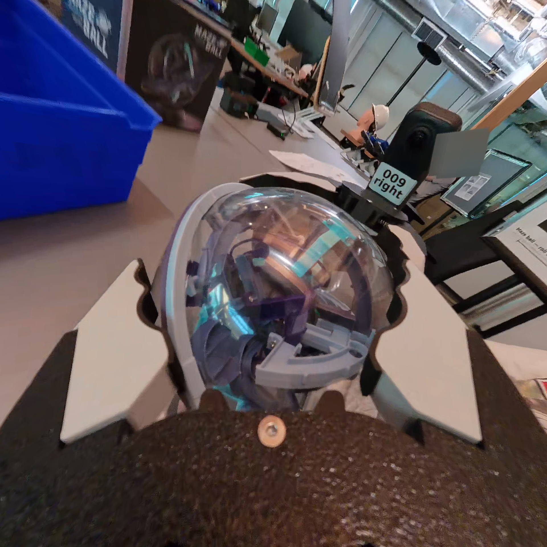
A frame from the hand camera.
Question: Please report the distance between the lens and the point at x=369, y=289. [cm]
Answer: Approximately 12.8 cm

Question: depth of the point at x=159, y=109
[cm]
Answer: Approximately 39.9 cm

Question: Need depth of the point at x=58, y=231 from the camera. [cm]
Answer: Approximately 20.2 cm

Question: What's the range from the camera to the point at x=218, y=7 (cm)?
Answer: Approximately 298.2 cm

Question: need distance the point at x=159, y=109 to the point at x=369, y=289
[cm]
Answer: Approximately 47.2 cm

